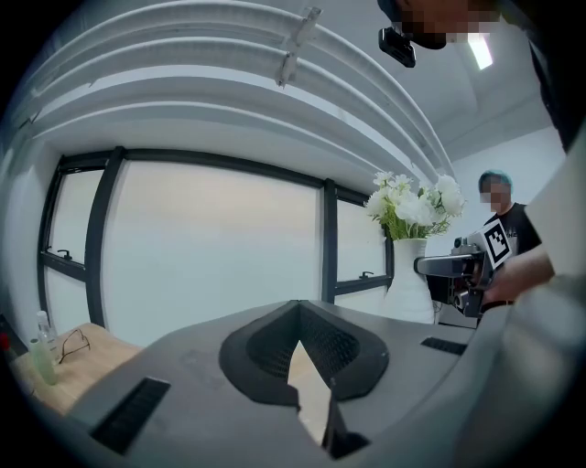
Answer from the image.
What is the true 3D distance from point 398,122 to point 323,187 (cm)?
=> Approx. 73.6 cm.
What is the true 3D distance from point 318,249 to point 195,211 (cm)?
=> Approx. 88.3 cm.
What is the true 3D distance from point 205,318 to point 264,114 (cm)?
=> Approx. 125.2 cm.
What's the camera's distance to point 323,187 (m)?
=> Approx. 1.117 m.
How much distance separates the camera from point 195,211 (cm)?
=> Approx. 73.0 cm.
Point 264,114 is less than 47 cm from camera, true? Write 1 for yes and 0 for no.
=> 0
